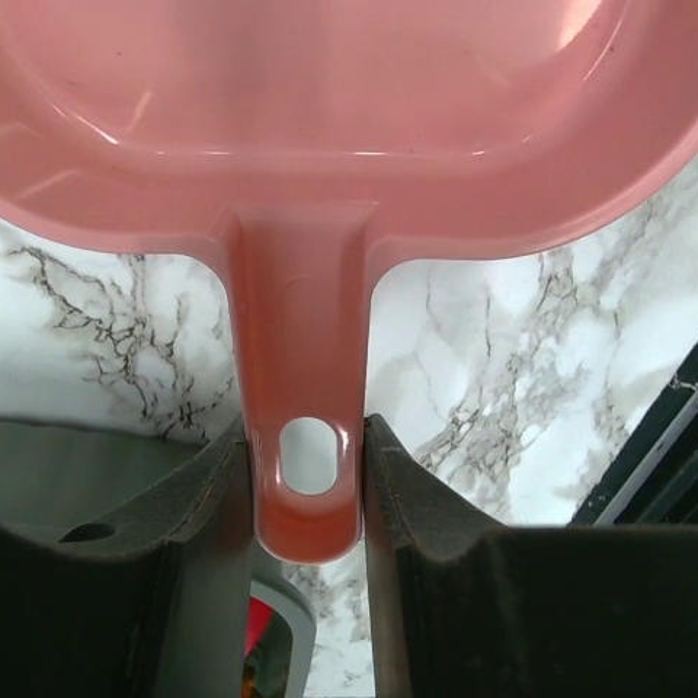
The distance separating the pink dustpan at <306, 146> from the fingertips is 70 mm.
